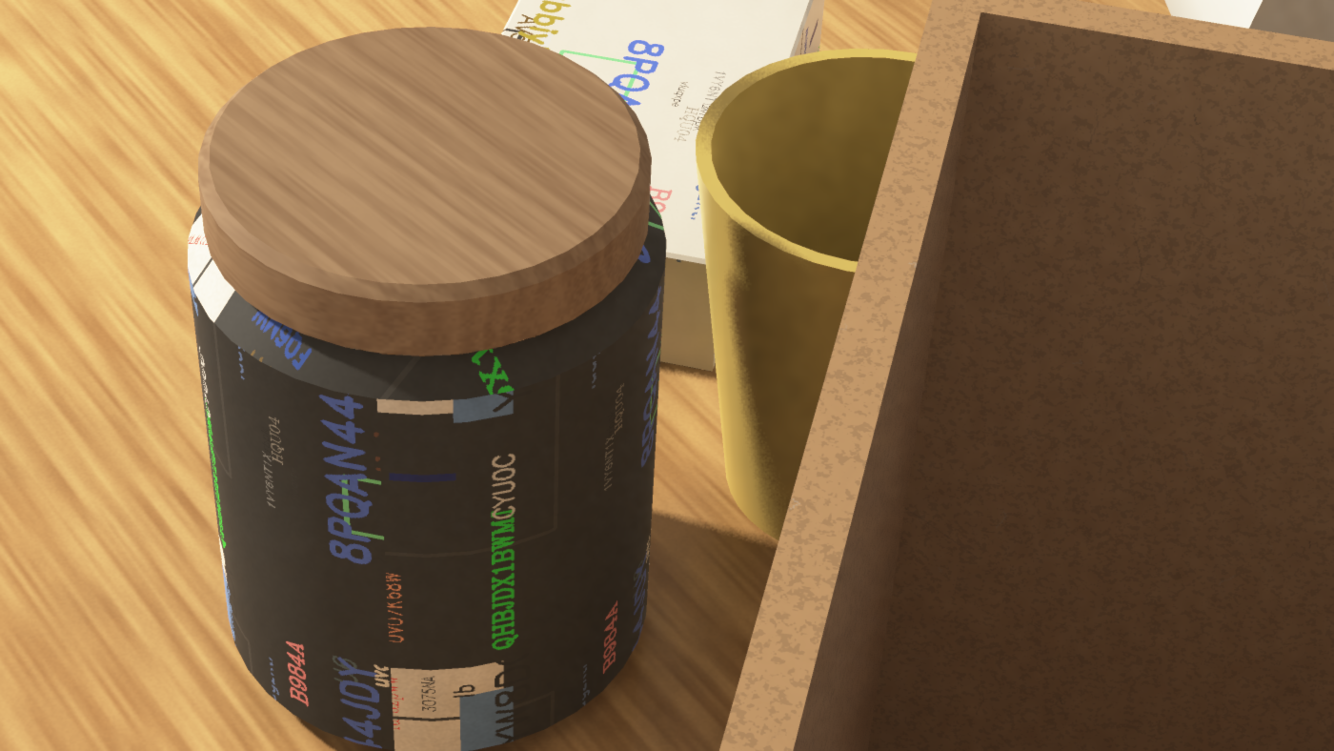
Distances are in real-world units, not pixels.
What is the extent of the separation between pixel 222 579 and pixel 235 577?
4.2 centimetres

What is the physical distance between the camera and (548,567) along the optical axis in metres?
0.423

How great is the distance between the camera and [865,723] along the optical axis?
1.364 feet

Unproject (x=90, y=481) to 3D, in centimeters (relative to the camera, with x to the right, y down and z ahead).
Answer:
(-12.0, 2.2, 50.4)

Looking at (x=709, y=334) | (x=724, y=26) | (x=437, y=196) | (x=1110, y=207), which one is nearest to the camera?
(x=1110, y=207)

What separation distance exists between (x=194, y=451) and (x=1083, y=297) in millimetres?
218

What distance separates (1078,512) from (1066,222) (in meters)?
0.059

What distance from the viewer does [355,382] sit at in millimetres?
389

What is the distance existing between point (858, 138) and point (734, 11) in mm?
105

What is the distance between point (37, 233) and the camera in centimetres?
56.4

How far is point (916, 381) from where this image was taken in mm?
360

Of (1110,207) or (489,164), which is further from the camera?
(489,164)

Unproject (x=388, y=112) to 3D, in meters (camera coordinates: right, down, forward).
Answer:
(-0.047, -0.045, 0.412)

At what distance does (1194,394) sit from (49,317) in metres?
0.276

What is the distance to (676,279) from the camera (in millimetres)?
522

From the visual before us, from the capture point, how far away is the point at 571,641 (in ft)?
1.448

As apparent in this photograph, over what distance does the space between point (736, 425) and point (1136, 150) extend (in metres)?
0.153

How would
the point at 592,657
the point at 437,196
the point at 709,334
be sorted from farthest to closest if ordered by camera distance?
the point at 709,334 > the point at 592,657 > the point at 437,196

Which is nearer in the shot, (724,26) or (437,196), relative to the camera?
(437,196)

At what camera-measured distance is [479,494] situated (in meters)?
0.404

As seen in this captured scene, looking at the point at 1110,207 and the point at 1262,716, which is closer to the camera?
the point at 1110,207

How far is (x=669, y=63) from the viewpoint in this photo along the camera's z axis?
0.572m

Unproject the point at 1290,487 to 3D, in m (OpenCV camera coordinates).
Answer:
(0.099, 0.018, 0.386)
